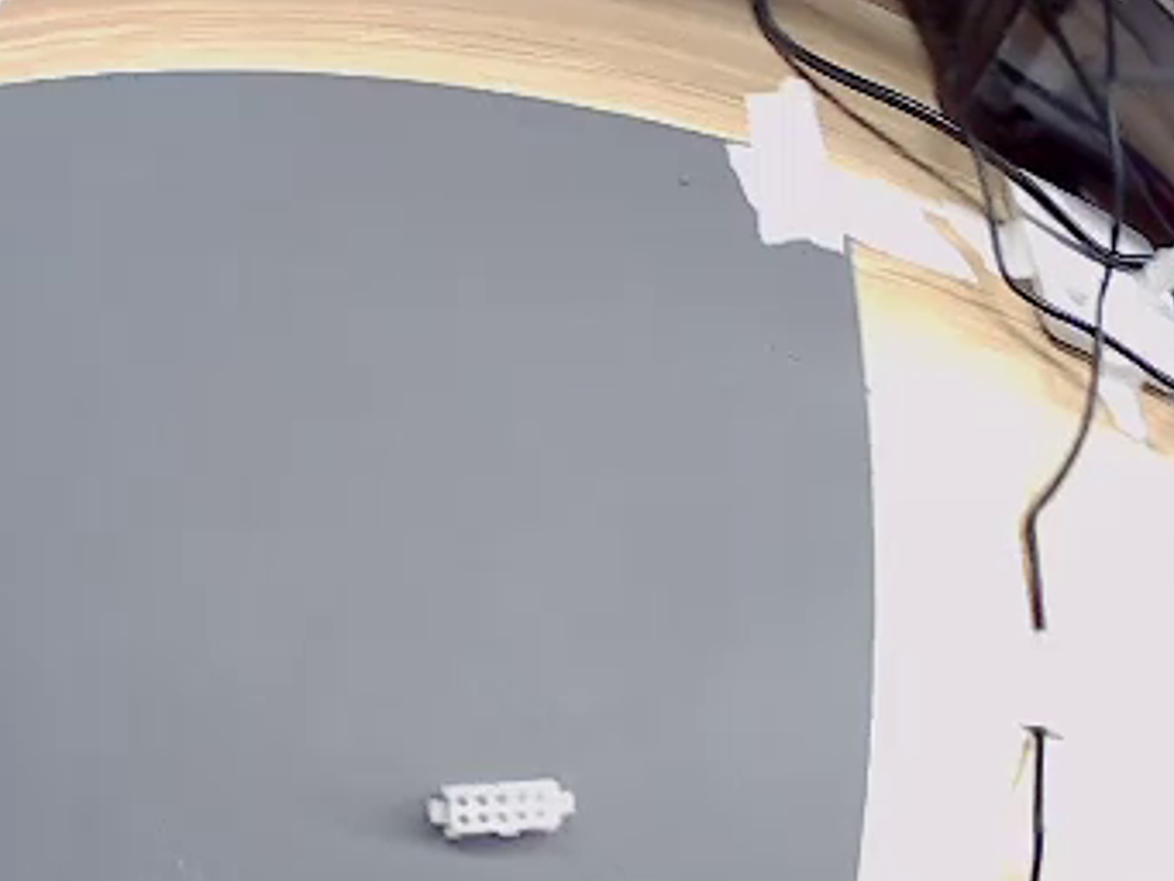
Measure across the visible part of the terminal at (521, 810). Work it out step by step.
True size ≈ 3.1 cm
Edge pixels: (428, 816), (573, 807)
Size in the image = √((573 - 428)² + (816 - 807)²) = 145 px
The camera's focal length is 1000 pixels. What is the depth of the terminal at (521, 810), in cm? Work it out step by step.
Depth = focal length × true size / size in the image = 1000 × 3.1 / 145 = 21.4 cm
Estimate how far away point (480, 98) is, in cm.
29.0
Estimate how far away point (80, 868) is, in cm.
21.0
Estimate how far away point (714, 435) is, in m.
0.258
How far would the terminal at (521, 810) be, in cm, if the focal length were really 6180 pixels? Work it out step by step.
Depth = focal length × true size / size in the image = 6180 × 3.1 / 145 = 132.1 cm
